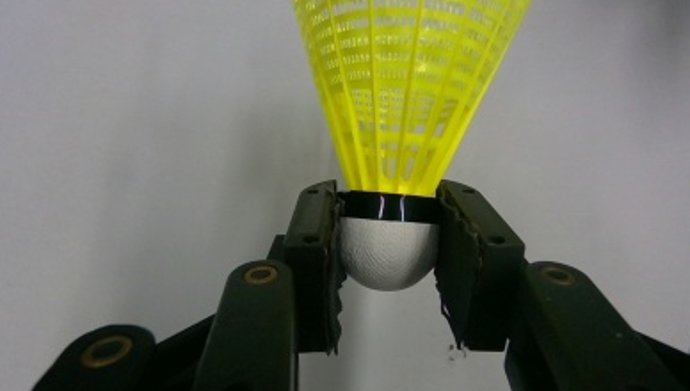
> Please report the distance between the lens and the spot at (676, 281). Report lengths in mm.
156 mm.
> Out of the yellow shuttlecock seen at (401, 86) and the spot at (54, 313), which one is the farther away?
The spot at (54, 313).
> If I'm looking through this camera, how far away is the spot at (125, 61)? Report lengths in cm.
18 cm.
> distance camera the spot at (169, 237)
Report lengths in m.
0.15 m.
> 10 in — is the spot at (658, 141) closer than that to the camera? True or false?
True.
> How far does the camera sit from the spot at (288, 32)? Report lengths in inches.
7 in.
